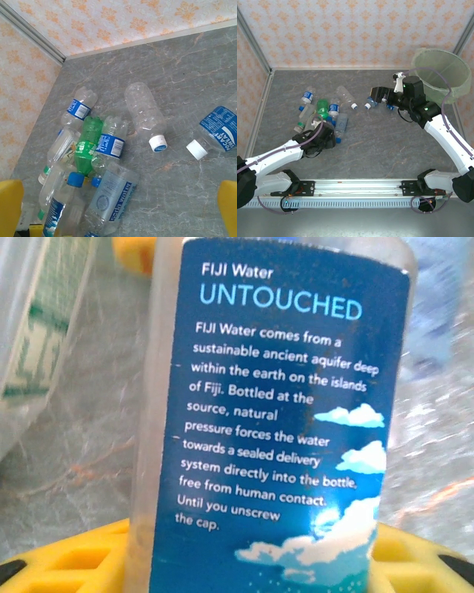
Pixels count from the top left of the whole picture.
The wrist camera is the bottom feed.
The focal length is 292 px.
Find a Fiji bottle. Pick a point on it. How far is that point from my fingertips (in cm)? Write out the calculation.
Where the fingertips would meet: at (237, 523), depth ≈ 9.4 cm
Fiji bottle: at (274, 422), depth ≈ 4.7 cm
Forward = object depth - fingertip depth = 4.7 - 9.4 = -4.7 cm
Right of the fingertips ≈ 0.5 cm
Down from the fingertips ≈ -3.4 cm
Distance = √(forward² + right² + down²) = √((-4.7)² + 0.5² + (-3.4)²) = 5.8 cm
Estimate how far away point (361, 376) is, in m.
0.05
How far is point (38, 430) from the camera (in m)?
0.13
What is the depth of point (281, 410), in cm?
4.7
